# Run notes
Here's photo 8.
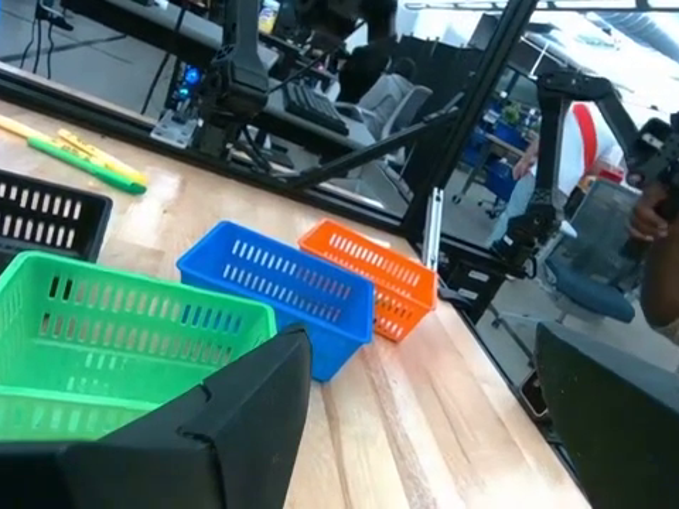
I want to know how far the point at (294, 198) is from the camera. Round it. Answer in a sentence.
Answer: I'd say 31 inches.
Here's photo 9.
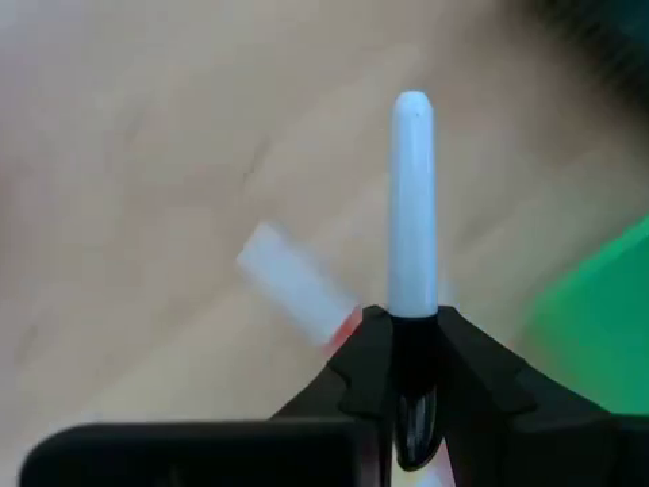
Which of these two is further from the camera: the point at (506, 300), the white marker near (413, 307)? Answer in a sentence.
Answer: The farther one is the point at (506, 300).
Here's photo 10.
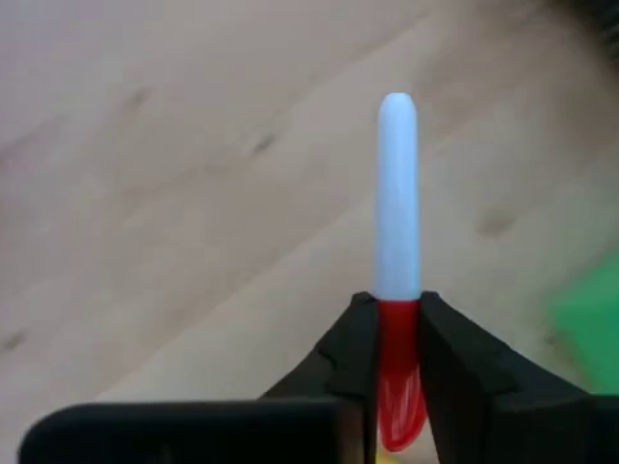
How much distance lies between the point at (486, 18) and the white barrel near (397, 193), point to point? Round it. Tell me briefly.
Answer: 5 inches or so.
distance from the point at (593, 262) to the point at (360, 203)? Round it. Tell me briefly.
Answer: Roughly 4 inches in a straight line.
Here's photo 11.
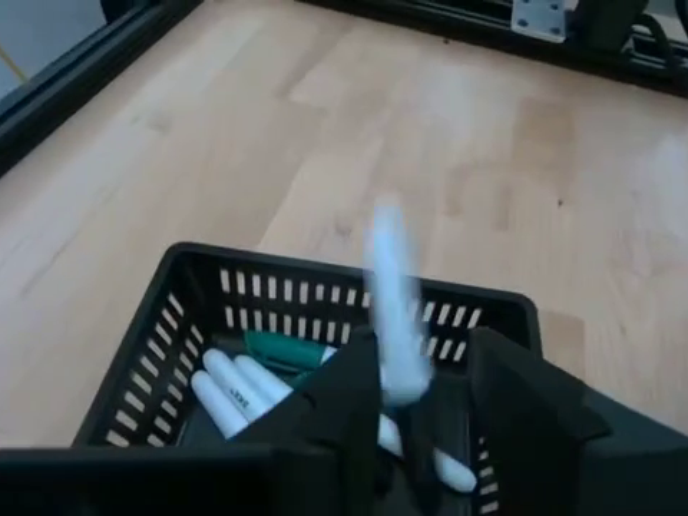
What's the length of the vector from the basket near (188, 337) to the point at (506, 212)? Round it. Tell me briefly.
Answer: Estimated: 8 inches.
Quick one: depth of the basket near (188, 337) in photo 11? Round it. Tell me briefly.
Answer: Maybe 8 inches.
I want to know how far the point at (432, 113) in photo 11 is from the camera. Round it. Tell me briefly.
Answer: Depth: 15 inches.
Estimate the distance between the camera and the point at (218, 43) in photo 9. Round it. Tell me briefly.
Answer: Roughly 8 inches from the viewpoint.
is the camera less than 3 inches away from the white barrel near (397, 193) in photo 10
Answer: nope
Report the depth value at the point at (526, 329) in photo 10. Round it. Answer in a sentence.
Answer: The camera is 6 inches from the point at (526, 329) in photo 10.
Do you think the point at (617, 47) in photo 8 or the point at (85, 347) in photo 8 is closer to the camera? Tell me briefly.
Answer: Should be the point at (85, 347) in photo 8.
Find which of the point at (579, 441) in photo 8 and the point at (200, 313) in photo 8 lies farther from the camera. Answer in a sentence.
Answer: I'd go with the point at (200, 313) in photo 8.
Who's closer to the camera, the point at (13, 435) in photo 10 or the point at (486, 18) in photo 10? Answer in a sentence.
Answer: The point at (13, 435) in photo 10 is nearer.
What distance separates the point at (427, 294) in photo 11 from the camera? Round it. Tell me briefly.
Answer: Roughly 8 inches from the viewpoint.
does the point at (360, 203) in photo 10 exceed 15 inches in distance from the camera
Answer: nope
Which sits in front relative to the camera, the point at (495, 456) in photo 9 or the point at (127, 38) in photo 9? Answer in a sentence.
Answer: It looks like the point at (495, 456) in photo 9 is nearer.
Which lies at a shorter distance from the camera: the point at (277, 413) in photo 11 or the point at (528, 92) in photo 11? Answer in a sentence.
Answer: That would be the point at (277, 413) in photo 11.
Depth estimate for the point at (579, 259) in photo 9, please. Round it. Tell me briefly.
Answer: 8 inches.
